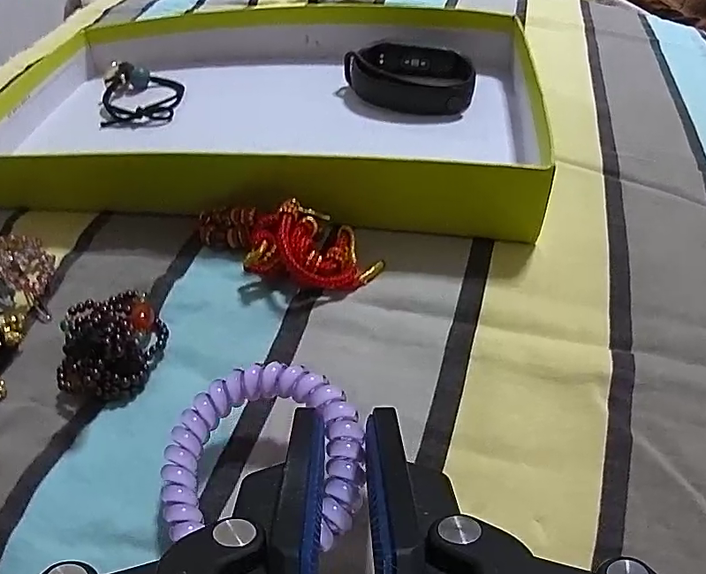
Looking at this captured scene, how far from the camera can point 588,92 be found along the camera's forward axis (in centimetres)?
26.9

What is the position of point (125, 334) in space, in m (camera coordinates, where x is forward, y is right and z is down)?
(0.151, -0.067, 0.014)

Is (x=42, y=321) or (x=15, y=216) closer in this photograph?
(x=42, y=321)

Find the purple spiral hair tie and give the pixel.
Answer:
(204, 423)

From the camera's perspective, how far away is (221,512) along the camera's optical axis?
128 mm

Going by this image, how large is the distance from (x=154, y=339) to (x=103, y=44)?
246 mm

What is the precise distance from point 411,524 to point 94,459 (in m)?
0.102

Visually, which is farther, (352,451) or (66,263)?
(66,263)

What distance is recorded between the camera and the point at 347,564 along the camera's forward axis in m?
0.119

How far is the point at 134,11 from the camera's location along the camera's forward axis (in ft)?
1.320

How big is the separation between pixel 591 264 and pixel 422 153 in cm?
8.7

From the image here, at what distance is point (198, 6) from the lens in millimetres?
392

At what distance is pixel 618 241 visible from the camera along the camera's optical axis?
0.189 metres

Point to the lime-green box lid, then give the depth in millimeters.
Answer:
[255,187], 191 millimeters

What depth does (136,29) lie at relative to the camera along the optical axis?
0.984 feet

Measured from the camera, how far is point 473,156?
0.226 meters

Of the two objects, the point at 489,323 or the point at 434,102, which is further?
the point at 434,102

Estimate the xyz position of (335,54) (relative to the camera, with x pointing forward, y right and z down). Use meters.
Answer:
(0.294, -0.010, -0.134)

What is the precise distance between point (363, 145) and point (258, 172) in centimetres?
6.4
